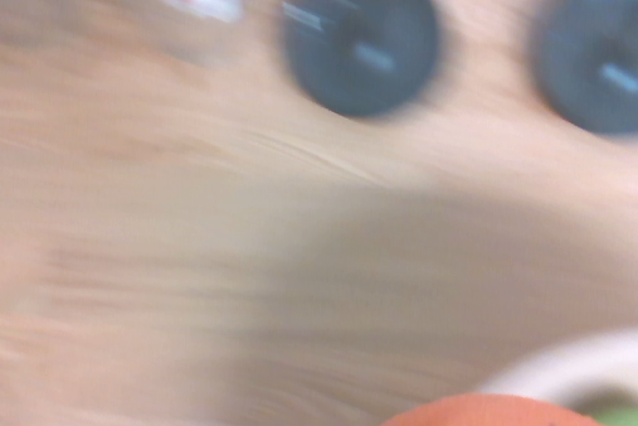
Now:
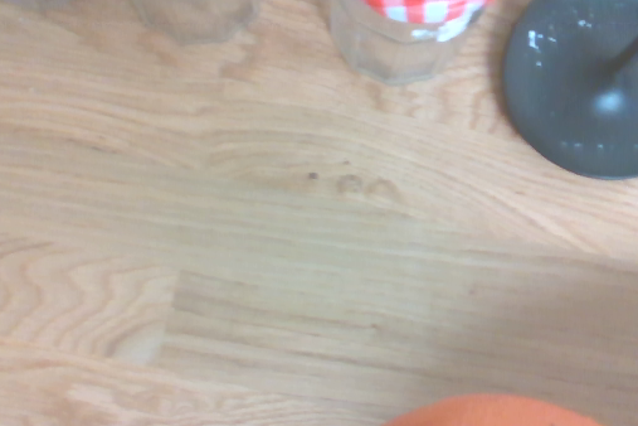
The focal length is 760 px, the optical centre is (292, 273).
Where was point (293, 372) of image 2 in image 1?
[161, 307]
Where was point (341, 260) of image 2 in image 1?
[193, 212]
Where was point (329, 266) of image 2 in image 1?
[183, 218]
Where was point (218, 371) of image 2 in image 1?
[98, 312]
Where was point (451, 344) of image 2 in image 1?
[288, 271]
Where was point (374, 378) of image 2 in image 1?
[228, 304]
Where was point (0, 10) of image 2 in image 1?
out of view
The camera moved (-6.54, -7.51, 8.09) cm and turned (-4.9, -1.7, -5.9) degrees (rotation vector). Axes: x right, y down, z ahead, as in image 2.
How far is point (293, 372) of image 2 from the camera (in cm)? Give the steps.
Match in image 1: (161, 307)
Lens distortion: small
Corrected for the turn = (161, 307) rotated by (4.9, 1.7, 5.9) degrees = (185, 230)
Shift in y = 230 - 372 = -142 px
Pixels from centre = 230 - 273 = -43 px
Depth = (focal length * move down - pixels from centre * move ahead) / shift = (760 * (-7.51) - (-43) * 8.09) / (-142) = (-5707.6 - (-347.87)) / (-142) = -5359.73 / (-142) = 37.7 cm
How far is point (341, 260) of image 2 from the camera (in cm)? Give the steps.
Match in image 1: (193, 212)
Lens distortion: small
Corrected for the turn = (193, 212) rotated by (4.9, 1.7, 5.9) degrees = (225, 138)
Shift in y = 138 - 260 = -122 px
Pixels from centre = 138 - 273 = -135 px
Depth = (focal length * move down - pixels from centre * move ahead) / shift = (760 * (-7.51) - (-135) * 8.09) / (-122) = (-5707.6 - (-1092.15)) / (-122) = -4615.45 / (-122) = 37.8 cm
